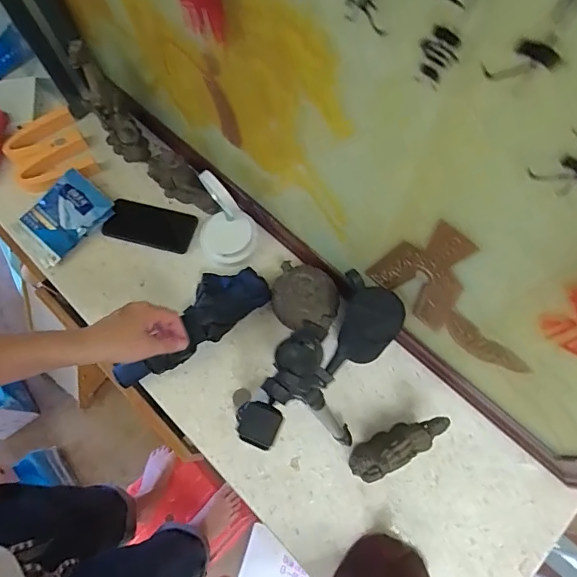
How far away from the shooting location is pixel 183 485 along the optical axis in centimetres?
116.9

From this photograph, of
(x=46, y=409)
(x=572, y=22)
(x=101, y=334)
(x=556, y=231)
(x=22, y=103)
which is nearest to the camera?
(x=572, y=22)

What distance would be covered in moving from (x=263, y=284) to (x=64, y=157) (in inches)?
18.40

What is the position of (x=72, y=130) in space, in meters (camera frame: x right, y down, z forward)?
(-0.417, -0.304, 0.824)

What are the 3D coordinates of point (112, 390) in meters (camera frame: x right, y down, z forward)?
(-0.676, 0.391, 1.643)

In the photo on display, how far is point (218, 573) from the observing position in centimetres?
144.9

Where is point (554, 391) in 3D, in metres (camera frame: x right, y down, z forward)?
(0.290, 0.113, 0.466)

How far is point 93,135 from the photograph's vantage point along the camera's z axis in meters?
0.833

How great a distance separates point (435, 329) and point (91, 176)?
67.4 cm

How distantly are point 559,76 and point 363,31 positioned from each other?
0.139 metres

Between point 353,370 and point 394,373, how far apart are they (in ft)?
0.213

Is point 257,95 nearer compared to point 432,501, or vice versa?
point 257,95

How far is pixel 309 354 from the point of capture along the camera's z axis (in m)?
0.336

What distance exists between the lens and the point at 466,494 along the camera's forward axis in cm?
61.0

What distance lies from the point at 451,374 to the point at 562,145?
0.436m

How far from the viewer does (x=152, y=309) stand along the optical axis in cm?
50.6

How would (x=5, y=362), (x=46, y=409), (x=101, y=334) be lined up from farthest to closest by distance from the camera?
1. (x=46, y=409)
2. (x=101, y=334)
3. (x=5, y=362)

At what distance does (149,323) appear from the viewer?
49.4 cm

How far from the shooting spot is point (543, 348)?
1.399 feet

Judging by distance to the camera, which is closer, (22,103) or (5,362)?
(5,362)

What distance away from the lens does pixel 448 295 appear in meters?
0.484

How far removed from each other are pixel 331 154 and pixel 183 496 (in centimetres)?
104.4

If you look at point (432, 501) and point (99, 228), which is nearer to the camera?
point (432, 501)
